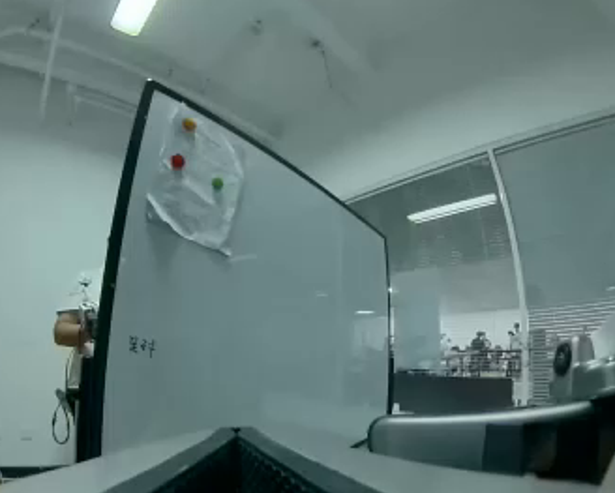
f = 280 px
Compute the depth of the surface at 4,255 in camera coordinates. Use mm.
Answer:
1296 millimetres
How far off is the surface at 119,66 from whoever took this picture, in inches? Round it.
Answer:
82 inches
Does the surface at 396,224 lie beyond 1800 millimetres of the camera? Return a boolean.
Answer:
true
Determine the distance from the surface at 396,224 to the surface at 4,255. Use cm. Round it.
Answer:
299 centimetres
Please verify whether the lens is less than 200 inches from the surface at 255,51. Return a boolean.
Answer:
true
